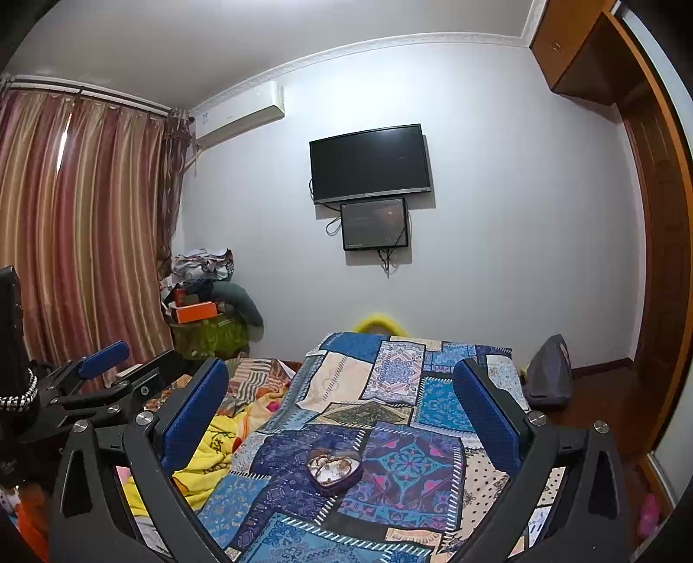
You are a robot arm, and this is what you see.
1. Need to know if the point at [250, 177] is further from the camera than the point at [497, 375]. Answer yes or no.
Yes
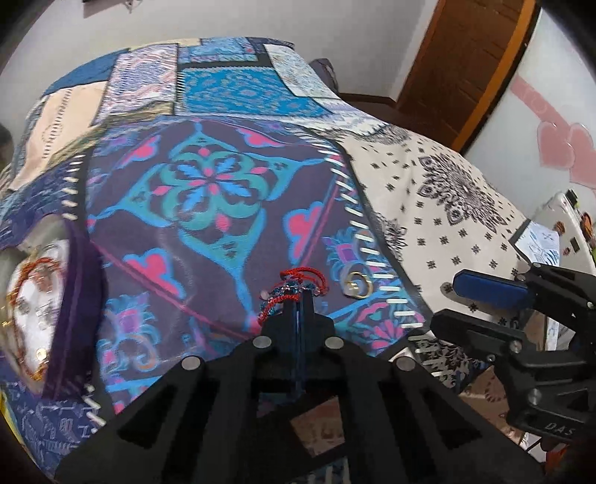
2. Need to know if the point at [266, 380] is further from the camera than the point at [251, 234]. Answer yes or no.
No
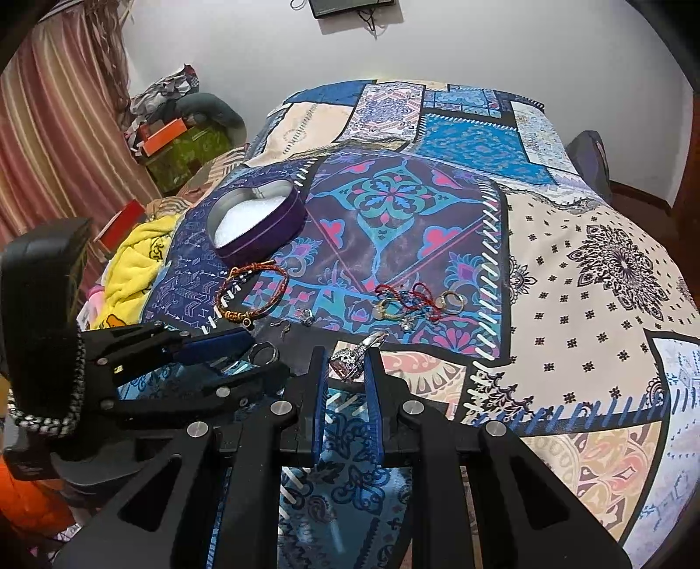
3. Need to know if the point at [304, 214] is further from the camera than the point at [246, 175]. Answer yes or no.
No
